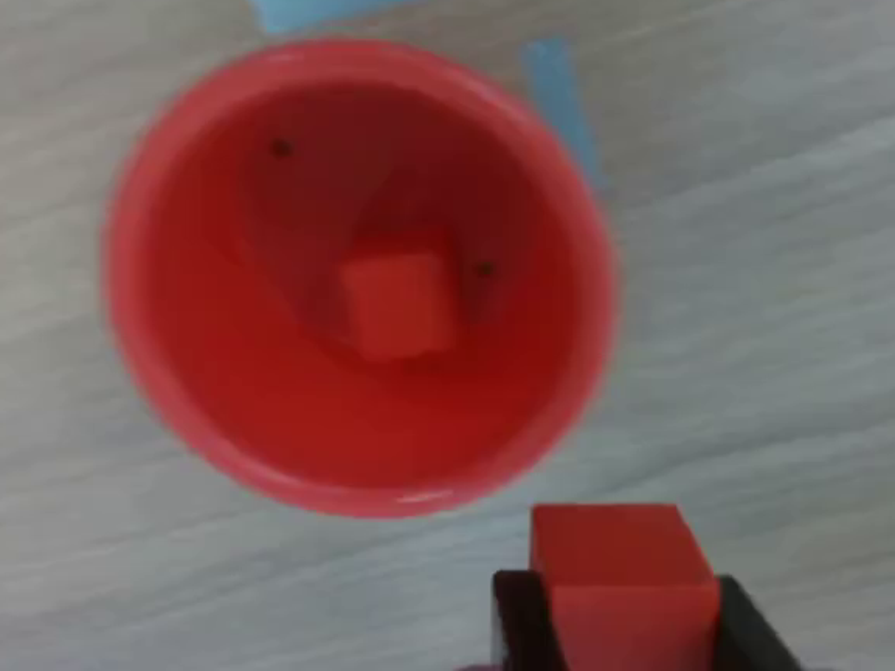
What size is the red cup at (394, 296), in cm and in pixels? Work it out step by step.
Actual span: about 9.4 cm
Edge pixels: (127, 163), (589, 394)
Apparent span = sqrt((589 - 127)^2 + (394 - 163)^2) = 517 px
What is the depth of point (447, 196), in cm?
23.7
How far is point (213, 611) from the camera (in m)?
0.30
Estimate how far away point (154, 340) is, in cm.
18.2
